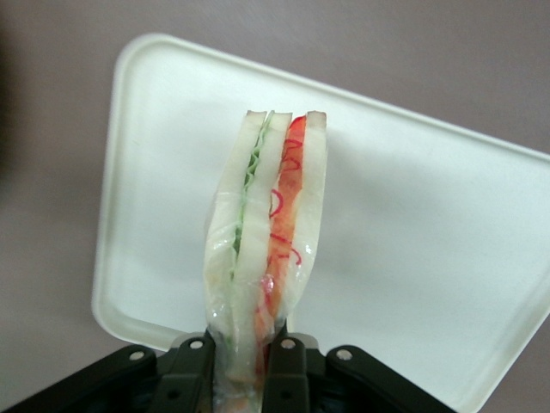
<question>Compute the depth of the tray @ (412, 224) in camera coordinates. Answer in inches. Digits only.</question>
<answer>10.6</answer>
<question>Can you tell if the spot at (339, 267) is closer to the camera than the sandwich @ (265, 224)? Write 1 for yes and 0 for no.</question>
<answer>0</answer>
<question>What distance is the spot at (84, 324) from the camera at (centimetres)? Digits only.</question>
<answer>32.7</answer>
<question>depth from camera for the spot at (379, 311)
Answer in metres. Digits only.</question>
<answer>0.298</answer>
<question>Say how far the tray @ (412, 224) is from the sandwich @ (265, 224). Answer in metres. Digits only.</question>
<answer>0.176</answer>
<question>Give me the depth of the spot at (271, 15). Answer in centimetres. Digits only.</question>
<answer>22.3</answer>
